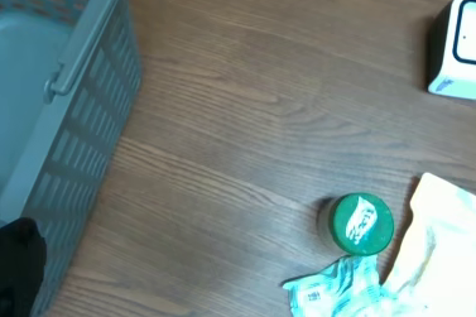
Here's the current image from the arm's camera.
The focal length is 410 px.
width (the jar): 2.4 inches
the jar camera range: 17.1 inches
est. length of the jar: 3.4 inches
